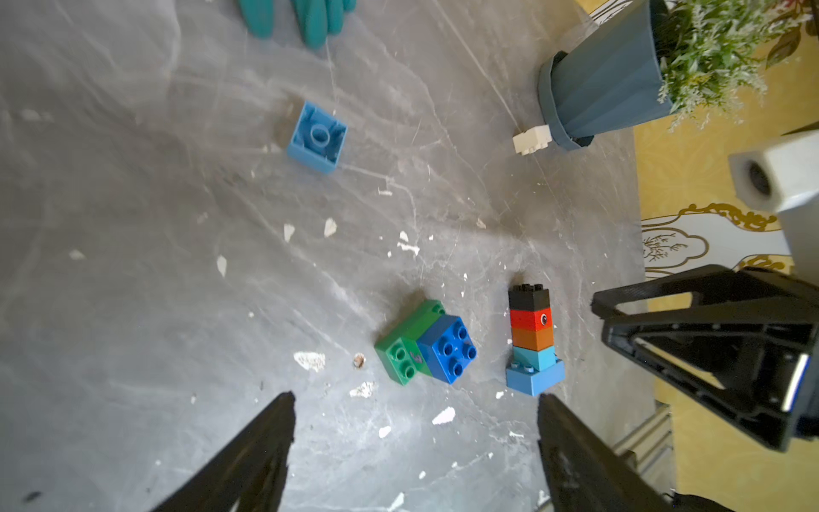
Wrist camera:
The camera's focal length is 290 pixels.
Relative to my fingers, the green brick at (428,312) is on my right.
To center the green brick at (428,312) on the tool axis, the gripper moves 1 cm to the right and 6 cm down.
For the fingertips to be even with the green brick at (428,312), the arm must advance 13 cm.
